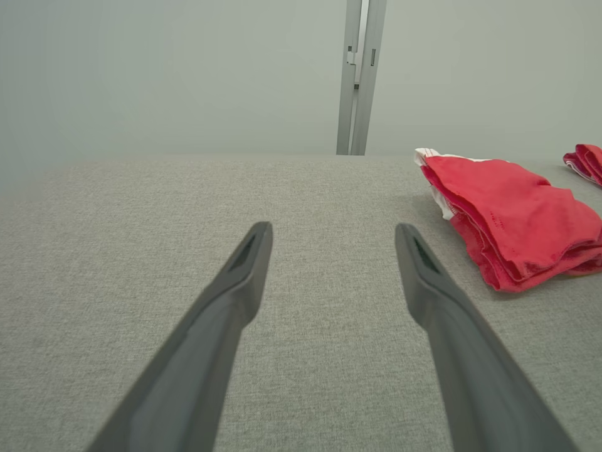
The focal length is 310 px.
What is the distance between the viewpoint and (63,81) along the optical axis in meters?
0.689

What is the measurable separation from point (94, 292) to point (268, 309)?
0.452 feet

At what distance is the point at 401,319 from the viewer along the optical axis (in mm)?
226

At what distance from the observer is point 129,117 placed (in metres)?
0.742

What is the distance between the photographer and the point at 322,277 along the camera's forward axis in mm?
257

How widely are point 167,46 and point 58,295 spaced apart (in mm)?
614

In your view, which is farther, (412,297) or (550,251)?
(550,251)

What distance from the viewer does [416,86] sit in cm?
71.8

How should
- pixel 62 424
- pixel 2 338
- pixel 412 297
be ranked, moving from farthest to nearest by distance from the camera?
pixel 2 338
pixel 62 424
pixel 412 297

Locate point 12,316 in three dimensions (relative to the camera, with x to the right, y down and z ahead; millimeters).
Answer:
(-210, 66, 231)

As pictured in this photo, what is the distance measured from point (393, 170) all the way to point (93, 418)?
0.409 m

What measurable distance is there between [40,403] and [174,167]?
317 millimetres

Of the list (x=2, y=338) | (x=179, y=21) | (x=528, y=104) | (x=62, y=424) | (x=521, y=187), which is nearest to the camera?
(x=62, y=424)

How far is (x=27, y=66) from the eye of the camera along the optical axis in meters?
0.667

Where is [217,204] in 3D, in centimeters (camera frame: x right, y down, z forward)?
(-9.1, -2.4, 34.3)

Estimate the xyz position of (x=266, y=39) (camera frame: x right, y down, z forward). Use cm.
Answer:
(-7.6, -41.0, 66.0)

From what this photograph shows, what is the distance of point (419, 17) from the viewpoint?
633 millimetres

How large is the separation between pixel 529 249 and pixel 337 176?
242 millimetres

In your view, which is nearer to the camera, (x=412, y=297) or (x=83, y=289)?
(x=412, y=297)

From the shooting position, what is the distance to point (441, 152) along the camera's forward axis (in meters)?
0.821

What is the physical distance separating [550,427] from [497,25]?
2.883 ft

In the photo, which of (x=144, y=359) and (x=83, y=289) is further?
(x=83, y=289)

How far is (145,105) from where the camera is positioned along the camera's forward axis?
2.389ft
